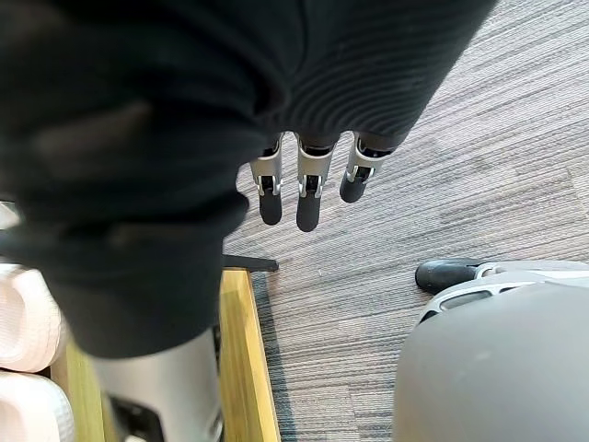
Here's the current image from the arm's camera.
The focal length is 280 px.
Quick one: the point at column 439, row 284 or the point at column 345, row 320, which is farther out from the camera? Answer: The point at column 345, row 320
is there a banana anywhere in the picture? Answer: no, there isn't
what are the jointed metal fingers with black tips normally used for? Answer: gripping and holding things
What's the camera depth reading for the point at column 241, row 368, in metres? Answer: About 0.549 m
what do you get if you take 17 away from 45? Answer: 45 minus 17 is 28.
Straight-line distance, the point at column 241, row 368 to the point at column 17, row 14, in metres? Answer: About 0.599 m
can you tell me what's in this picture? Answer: a robot hand with black-tipped metal fingers hangs over a streaky grey floor, with a yellowish wooden edge and some white textured items at the lower left and a smooth grey rounded shape at the lower right.
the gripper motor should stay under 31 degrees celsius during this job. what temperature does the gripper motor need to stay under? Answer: it needs to stay under 31 degrees celsius.
